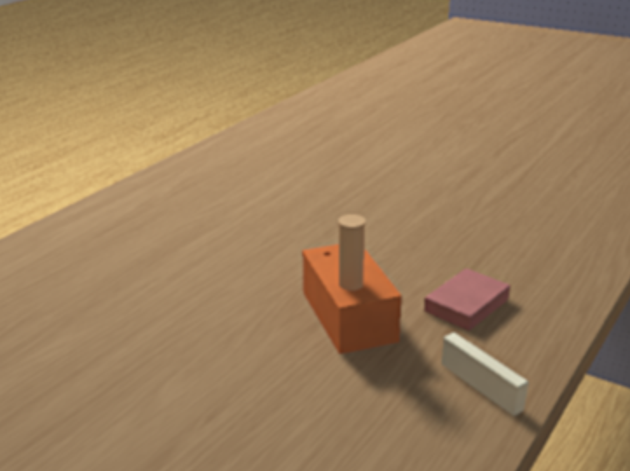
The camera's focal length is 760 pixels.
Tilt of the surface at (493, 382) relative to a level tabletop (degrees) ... 89
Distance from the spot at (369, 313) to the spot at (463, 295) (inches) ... 4
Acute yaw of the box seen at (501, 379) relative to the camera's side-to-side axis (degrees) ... 55
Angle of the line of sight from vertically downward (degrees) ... 62
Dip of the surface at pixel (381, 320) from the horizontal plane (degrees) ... 90
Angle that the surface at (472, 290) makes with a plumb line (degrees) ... 90
